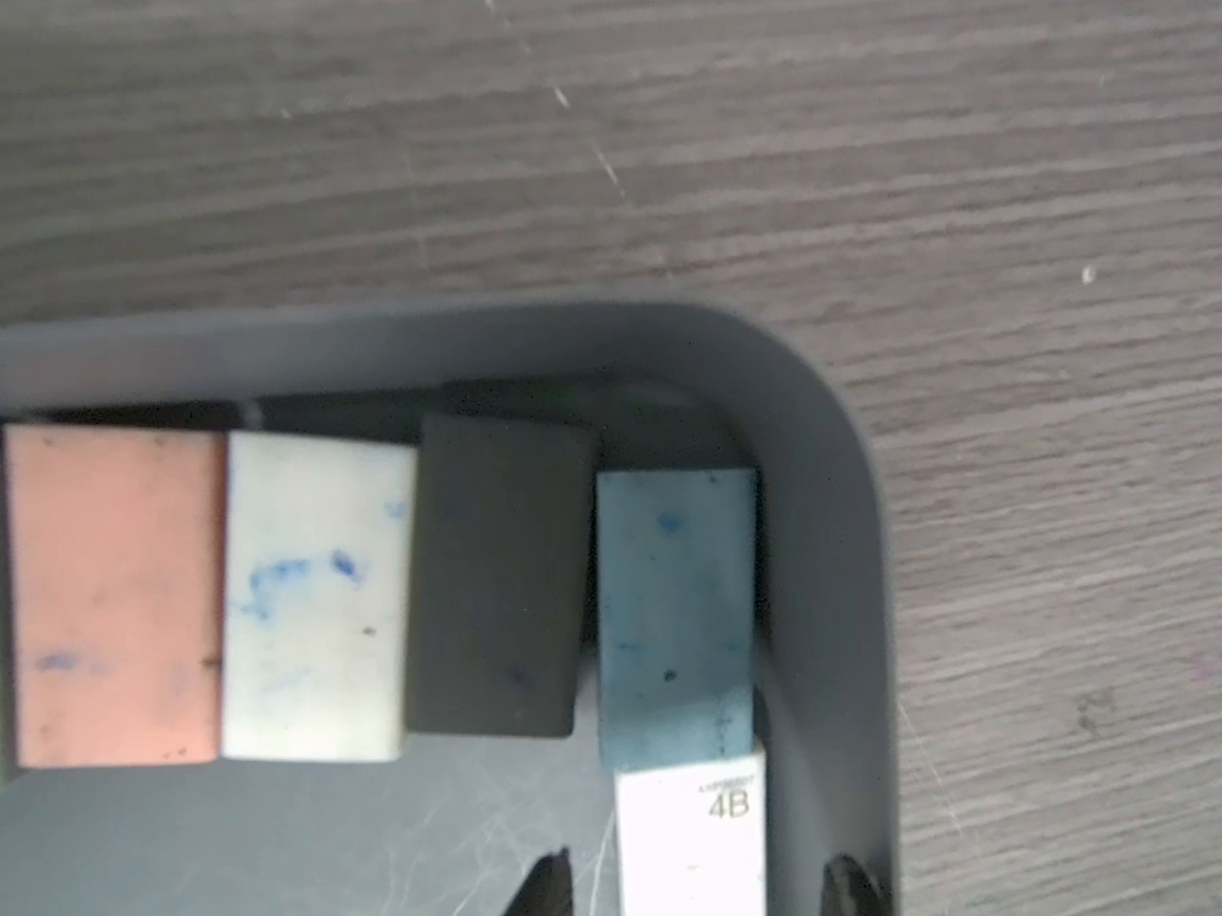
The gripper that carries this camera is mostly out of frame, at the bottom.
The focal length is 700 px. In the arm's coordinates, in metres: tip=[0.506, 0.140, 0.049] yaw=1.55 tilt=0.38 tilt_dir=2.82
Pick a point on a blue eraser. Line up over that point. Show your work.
Blue eraser: at (675, 604)
Where the gripper would land: (707, 811)
Gap right in the picture ≈ -0.006 m
Gap up in the picture ≈ 0.032 m
Picture right, in the arm's axes = (cos(yaw), sin(yaw)) = (cos(1.55), sin(1.55)) = (0.021, 1.000)
Picture up, in the arm's axes = (-sin(yaw), cos(yaw)) = (-1.000, 0.021)
Move = gap right * picture right + gap up * picture up = -0.006 * (0.021, 1.000) + 0.032 * (-1.000, 0.021) = (-0.032, -0.005) m
Target = tip + move = (0.506, 0.140) + (-0.032, -0.005) = (0.474, 0.135) m
Distance to move = sqrt((-0.032)^2 + (-0.005)^2) = 0.032 m
Already lined up (within 0.02 m)? 0.032 >= 0.02, so no
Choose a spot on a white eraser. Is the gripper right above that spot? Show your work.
White eraser: at (691, 899)
Where the gripper would land: (707, 811)
Gap right in the picture ≈ -0.003 m
Gap up in the picture ≈ -0.014 m
Picture right, in the arm's axes = (cos(yaw), sin(yaw)) = (cos(1.55), sin(1.55)) = (0.021, 1.000)
Picture up, in the arm's axes = (-sin(yaw), cos(yaw)) = (-1.000, 0.021)
Move = gap right * picture right + gap up * picture up = -0.003 * (0.021, 1.000) + (-0.014) * (-1.000, 0.021) = (0.014, -0.003) m
Target = tip + move = (0.506, 0.140) + (0.014, -0.003) = (0.520, 0.137) m
Distance to move = sqrt(0.014^2 + (-0.003)^2) = 0.014 m
Lined up (within 0.02 m)? 0.014 < 0.02, so yes
